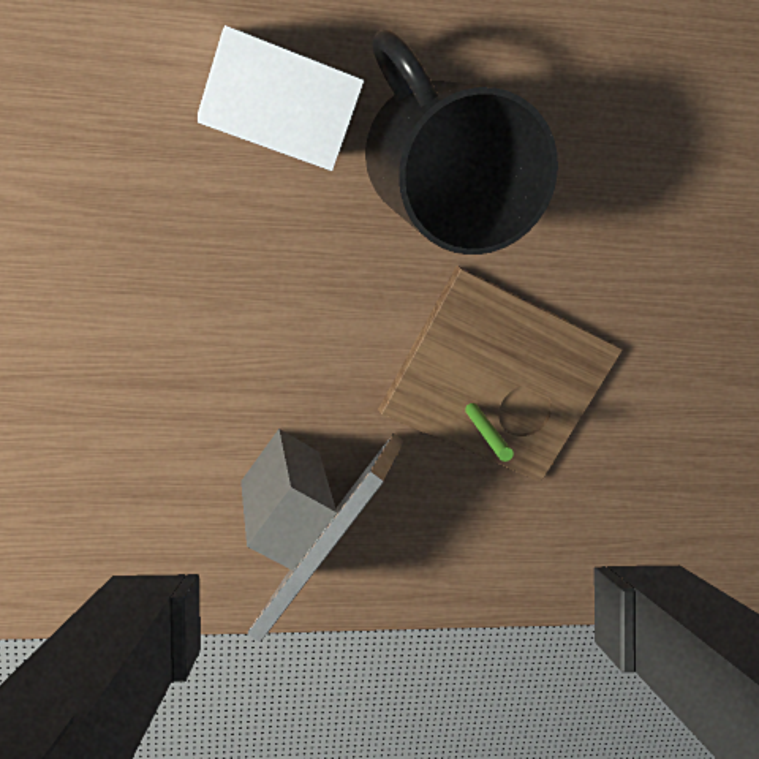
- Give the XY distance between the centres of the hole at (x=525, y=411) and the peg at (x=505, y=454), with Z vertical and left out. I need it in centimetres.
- 3.6 cm
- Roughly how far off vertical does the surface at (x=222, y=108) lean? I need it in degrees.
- 90 deg
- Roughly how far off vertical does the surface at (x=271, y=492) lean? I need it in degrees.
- 0 deg
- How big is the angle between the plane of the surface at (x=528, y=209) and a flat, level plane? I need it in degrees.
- 89 deg
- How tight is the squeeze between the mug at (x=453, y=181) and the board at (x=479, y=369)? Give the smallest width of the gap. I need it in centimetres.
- 2.9 cm
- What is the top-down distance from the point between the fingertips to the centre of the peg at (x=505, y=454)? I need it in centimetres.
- 17.2 cm
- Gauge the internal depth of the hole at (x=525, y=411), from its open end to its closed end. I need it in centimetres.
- 0.4 cm
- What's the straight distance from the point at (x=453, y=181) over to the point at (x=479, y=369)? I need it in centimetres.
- 11.7 cm
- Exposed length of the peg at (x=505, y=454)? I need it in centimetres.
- 6.6 cm
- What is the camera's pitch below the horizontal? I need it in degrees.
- 66 deg
